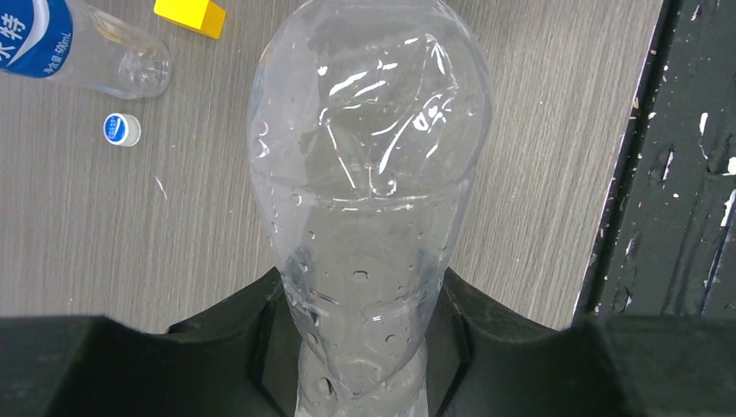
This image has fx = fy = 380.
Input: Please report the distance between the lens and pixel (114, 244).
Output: 37.9cm
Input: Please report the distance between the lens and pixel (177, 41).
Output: 34.0cm
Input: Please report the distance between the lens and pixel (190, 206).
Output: 35.1cm
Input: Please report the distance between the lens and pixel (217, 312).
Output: 8.3cm
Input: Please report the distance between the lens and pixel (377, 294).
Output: 7.9cm
